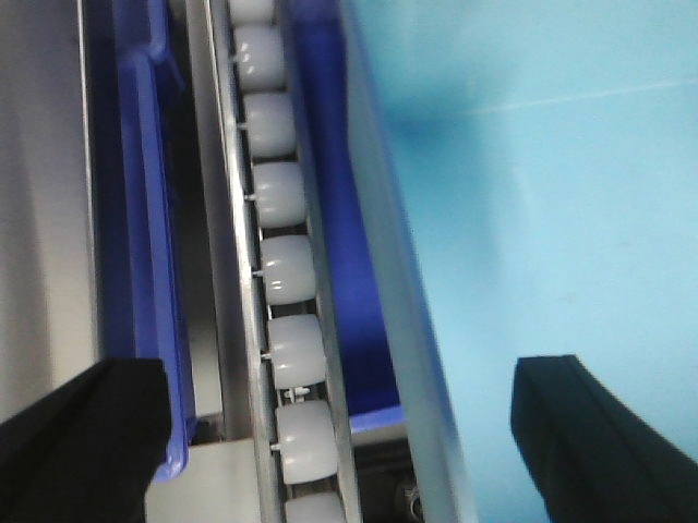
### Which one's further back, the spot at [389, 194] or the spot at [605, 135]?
the spot at [605, 135]

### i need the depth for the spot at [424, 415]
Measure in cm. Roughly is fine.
14 centimetres

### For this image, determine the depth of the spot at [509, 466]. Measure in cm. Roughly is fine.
22 centimetres

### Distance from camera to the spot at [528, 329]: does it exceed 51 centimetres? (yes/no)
no

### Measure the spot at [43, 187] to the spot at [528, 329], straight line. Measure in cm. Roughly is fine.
22 centimetres

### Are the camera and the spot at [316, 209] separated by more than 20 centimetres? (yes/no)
yes

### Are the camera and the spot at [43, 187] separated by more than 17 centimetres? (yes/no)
yes

